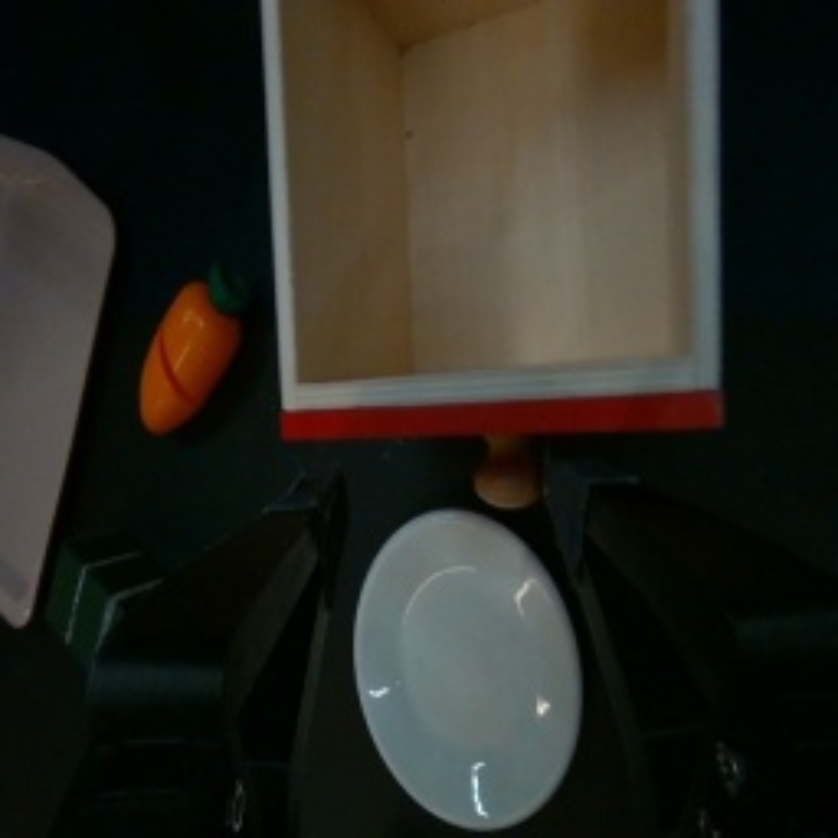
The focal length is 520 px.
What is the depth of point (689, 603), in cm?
8.0
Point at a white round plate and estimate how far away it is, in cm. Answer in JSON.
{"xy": [476, 659], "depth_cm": 20.0}
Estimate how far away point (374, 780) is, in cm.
22.1
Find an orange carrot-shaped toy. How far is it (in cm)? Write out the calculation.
Position in the image: (194, 351)
Edges: (154, 334), (227, 371)
Apparent span = √((227 − 154)² + (371 − 334)²) = 82 px
Actual span ≈ 3.6 cm
Distance = focal length × actual span ÷ apparent span = 520 × 3.6 ÷ 82 = 22.8 cm
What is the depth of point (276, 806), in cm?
9.7
